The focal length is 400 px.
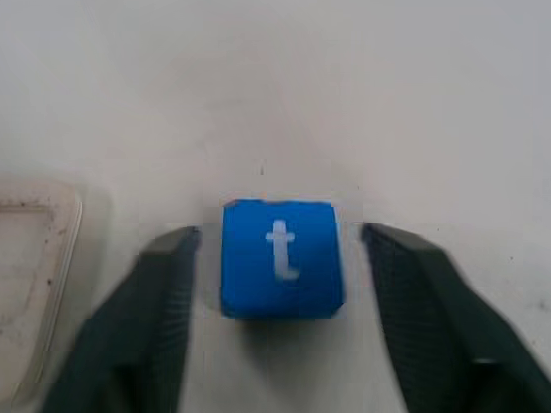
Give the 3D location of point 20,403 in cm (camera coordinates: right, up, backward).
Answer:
(-6.0, -4.6, -9.0)

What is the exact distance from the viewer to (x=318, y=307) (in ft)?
0.319

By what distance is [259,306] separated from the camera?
9.6cm

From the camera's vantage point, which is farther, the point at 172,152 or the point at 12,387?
the point at 172,152

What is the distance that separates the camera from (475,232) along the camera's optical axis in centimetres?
12.5

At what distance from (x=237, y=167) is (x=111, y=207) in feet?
0.134

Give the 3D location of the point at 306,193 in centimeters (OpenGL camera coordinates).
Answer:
(1.0, 0.4, -12.4)

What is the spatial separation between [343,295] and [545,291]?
0.066m

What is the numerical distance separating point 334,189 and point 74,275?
0.081 meters

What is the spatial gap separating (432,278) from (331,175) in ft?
0.200

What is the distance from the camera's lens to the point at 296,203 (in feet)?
0.370

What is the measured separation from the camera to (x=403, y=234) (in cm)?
9.9

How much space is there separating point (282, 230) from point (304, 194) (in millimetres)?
21

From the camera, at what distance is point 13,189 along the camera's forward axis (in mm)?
115

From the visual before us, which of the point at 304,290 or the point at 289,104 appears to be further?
the point at 289,104

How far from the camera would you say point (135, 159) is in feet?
0.418

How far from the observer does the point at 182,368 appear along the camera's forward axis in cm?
8.7

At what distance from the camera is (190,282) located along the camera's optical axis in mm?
100

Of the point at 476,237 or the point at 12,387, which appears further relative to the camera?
the point at 476,237

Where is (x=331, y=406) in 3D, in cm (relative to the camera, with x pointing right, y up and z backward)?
(1.4, -5.0, -9.8)

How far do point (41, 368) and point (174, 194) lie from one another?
5.8 centimetres
